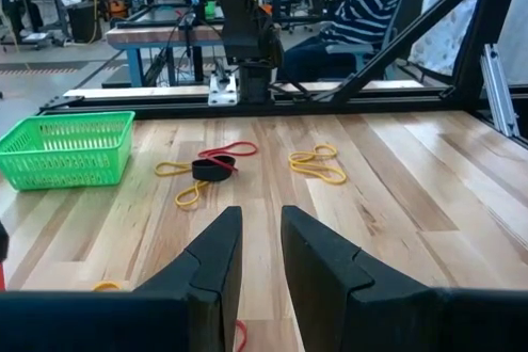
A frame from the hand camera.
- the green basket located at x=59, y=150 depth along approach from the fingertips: 10.4 inches
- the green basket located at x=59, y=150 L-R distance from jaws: 8.0 inches to the left
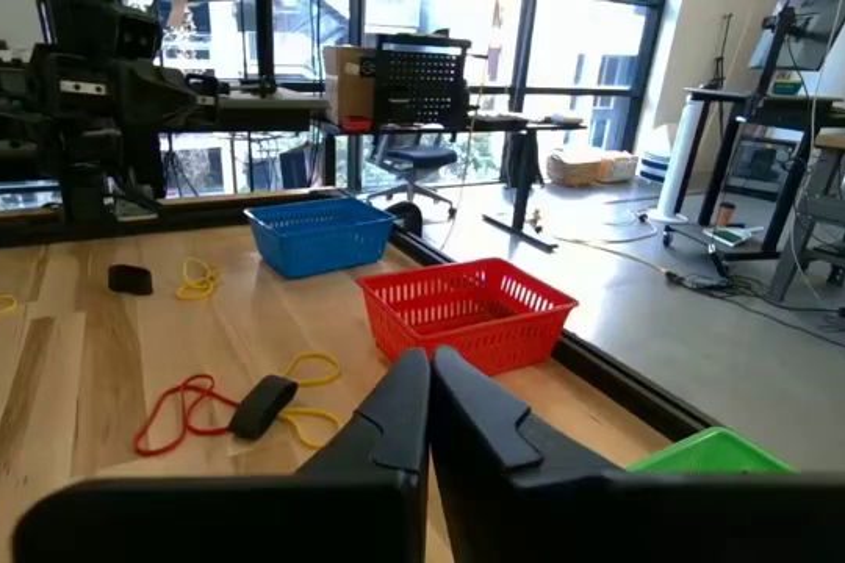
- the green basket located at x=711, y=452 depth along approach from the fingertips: 4.6 inches
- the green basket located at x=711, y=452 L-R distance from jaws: 6.2 inches to the right
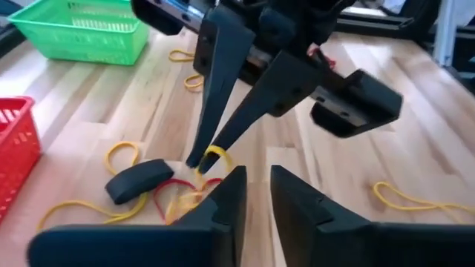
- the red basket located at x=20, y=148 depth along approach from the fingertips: 3.3 inches
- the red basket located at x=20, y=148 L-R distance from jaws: 7.6 inches to the left
